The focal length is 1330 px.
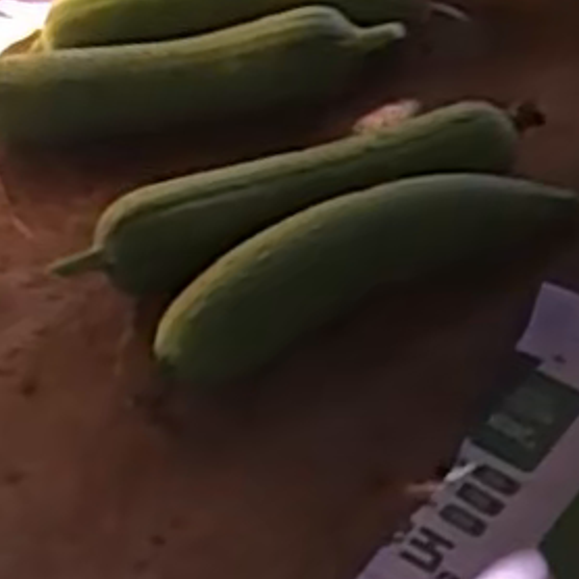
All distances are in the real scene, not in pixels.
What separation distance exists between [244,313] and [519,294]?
0.132 metres

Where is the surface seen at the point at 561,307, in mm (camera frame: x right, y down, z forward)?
(129, 8, 625)

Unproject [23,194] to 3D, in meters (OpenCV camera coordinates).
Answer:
(-0.141, -0.050, 0.713)

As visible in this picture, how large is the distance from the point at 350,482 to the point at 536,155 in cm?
21.9

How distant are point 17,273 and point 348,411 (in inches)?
7.65

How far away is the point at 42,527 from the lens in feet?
1.858

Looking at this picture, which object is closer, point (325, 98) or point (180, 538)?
point (180, 538)

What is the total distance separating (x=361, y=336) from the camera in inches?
24.06

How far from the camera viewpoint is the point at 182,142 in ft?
2.387

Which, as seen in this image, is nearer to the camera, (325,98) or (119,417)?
(119,417)

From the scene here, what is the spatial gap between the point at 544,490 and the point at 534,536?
2.3 centimetres

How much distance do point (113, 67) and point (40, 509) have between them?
26.2 cm

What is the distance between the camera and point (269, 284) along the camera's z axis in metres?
0.606

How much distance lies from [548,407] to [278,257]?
140 millimetres

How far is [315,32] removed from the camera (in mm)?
719

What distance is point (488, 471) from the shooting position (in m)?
0.563

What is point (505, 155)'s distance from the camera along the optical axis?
0.670 meters

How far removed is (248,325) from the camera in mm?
602

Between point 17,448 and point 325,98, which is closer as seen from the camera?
point 17,448

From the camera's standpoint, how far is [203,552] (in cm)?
55.0

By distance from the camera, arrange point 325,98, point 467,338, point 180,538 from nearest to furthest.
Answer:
point 180,538 → point 467,338 → point 325,98

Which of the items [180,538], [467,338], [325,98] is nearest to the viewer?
[180,538]

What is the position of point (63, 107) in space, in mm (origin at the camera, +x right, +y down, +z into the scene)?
(-121, -98, 717)
